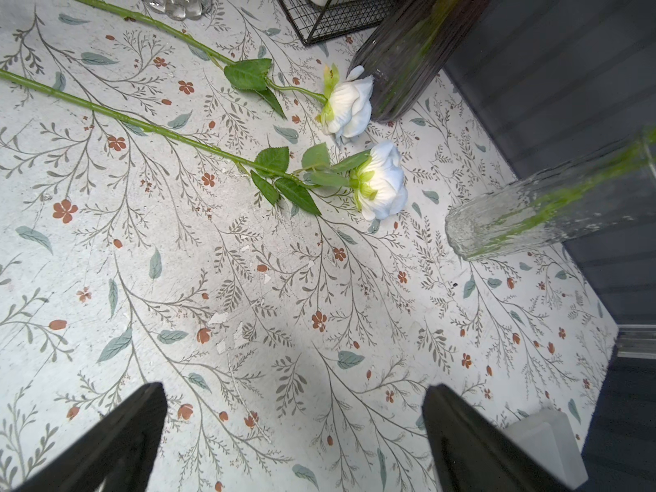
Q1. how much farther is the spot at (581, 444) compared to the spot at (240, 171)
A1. Something like 5 inches.

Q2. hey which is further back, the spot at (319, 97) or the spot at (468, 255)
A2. The spot at (468, 255) is the farther one.

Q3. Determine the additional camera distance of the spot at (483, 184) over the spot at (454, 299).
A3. 4 inches, approximately.

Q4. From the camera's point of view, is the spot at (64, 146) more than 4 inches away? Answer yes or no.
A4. Yes.

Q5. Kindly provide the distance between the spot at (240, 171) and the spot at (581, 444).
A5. About 22 inches.

